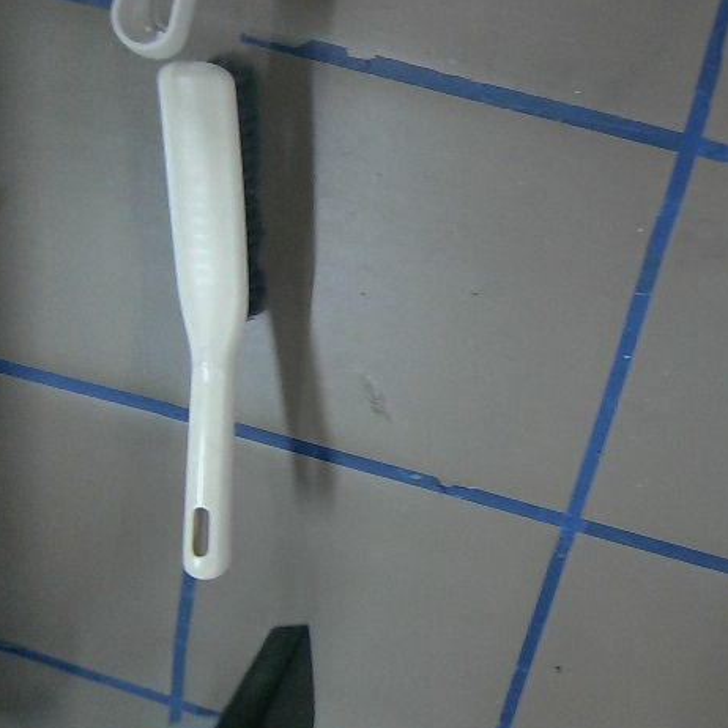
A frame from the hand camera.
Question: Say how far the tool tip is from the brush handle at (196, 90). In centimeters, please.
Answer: 31.4

